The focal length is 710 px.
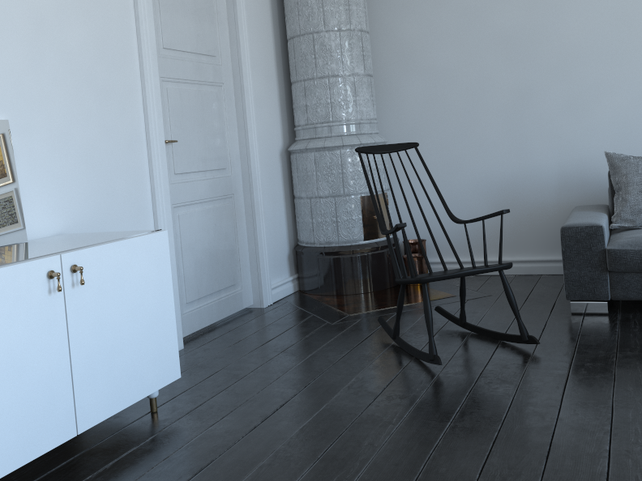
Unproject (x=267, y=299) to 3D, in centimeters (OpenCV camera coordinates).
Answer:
(-36, 39, 481)

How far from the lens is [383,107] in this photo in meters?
5.35

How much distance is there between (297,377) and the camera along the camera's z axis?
3.27 m

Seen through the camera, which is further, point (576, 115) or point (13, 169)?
point (576, 115)

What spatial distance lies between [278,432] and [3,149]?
155 centimetres

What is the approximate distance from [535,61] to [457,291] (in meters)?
1.68

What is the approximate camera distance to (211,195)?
4366 millimetres

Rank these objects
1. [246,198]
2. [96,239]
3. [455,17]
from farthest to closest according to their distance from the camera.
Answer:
[96,239] > [455,17] > [246,198]

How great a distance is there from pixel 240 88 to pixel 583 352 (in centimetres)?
263

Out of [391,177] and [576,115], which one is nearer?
[576,115]

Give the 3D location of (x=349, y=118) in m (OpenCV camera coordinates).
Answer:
(0.20, -0.84, 4.89)

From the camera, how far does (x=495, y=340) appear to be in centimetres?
357

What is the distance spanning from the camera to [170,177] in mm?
3986

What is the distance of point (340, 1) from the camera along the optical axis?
4788 millimetres

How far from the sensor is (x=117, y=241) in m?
2.66

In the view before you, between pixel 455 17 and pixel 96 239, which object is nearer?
pixel 455 17

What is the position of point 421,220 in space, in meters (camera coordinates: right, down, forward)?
(0.75, -0.15, 5.37)

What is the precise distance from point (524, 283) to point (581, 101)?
129 centimetres

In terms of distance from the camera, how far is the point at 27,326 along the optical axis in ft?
7.44

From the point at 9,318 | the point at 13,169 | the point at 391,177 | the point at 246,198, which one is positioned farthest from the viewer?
the point at 391,177

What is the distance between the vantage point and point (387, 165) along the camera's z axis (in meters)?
5.10

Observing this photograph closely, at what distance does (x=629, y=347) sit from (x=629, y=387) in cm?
52

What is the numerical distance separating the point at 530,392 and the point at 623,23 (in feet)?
9.62
